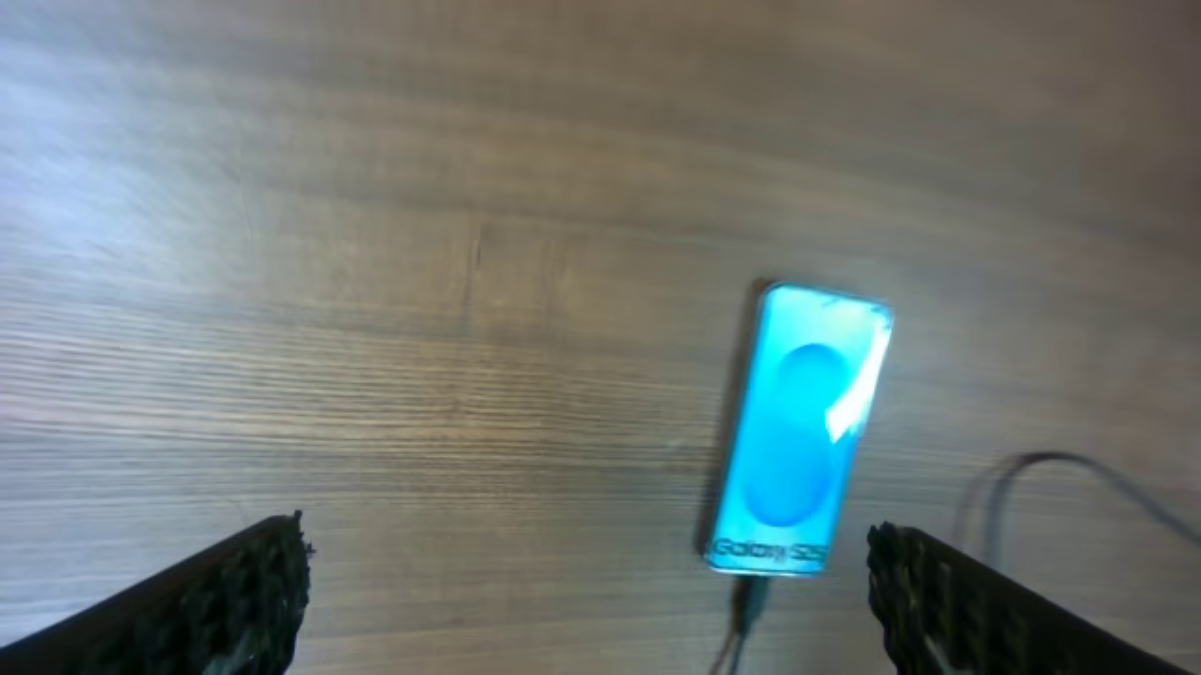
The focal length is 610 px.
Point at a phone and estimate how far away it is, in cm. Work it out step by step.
Position in the image: (822, 330)
Edges: (771, 572), (829, 293)
Apparent span = √((829 - 771)² + (572 - 293)²) = 285 px
Physical span ≈ 14.2 cm
Distance = focal length · physical span / apparent span = 610 · 14.2 / 285 = 30.4 cm
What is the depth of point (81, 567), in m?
0.229
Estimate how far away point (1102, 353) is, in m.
0.362
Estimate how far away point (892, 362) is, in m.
0.319
